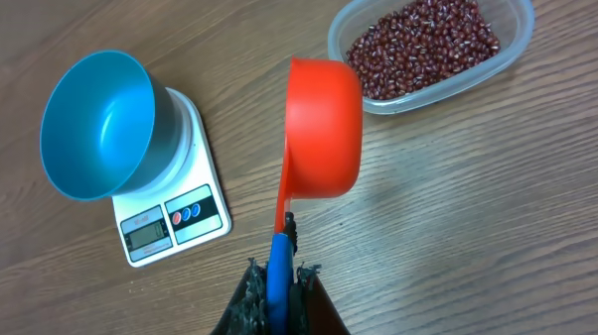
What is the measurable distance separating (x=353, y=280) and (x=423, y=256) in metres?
0.07

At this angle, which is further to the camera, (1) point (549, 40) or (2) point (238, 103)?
(2) point (238, 103)

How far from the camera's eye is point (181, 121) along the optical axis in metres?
0.38

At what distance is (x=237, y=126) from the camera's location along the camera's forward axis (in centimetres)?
40.6

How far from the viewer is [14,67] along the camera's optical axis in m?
0.57

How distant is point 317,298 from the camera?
7.2 centimetres

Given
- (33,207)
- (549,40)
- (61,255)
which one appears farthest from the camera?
(33,207)

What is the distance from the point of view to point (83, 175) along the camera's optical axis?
37.8 centimetres

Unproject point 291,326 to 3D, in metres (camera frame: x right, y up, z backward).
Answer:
(-0.002, -0.034, -0.069)

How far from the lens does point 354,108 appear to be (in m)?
0.12

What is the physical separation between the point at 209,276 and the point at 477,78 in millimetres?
347

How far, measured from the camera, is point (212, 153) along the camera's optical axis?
1.350 ft

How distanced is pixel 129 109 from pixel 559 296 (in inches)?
19.56

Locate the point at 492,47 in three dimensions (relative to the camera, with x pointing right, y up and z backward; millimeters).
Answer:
(177, 111, -298)

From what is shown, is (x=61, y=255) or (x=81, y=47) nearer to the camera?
(x=61, y=255)

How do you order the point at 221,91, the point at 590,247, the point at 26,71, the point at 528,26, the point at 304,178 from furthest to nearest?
the point at 26,71 > the point at 221,91 > the point at 590,247 > the point at 528,26 > the point at 304,178

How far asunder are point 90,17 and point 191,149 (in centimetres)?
34.6

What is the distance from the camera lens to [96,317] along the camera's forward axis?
16.81 inches

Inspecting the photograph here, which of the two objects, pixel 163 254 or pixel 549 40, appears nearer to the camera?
pixel 549 40

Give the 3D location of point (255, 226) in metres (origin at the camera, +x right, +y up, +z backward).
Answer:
(-0.051, -0.069, -0.377)

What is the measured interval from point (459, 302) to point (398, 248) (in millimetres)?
71

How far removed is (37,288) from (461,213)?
1.924 feet

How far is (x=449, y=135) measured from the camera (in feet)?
1.08
